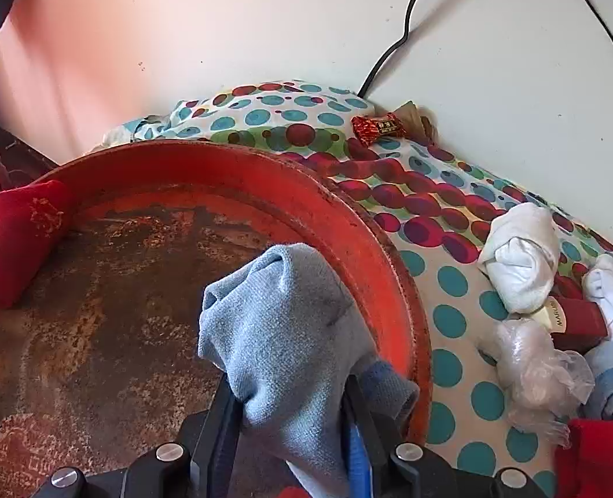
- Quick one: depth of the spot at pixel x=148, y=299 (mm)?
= 196
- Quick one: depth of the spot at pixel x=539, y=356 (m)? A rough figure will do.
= 0.15
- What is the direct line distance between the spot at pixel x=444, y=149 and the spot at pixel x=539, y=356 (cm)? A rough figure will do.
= 27
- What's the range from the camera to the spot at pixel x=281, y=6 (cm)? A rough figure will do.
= 35
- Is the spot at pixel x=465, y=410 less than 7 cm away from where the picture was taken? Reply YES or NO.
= NO
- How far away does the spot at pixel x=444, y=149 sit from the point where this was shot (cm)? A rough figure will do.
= 36
